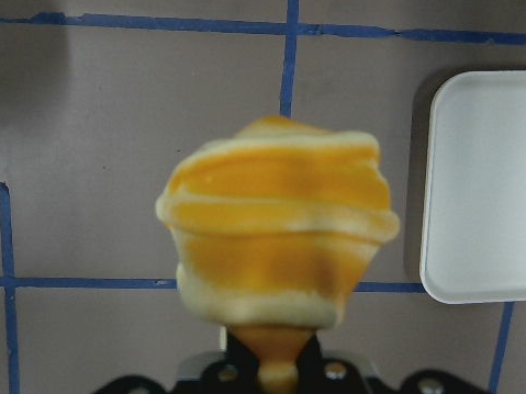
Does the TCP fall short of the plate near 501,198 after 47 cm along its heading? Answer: no
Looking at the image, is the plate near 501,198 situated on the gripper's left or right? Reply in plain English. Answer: To grasp the plate near 501,198, the jaws have to slide right.
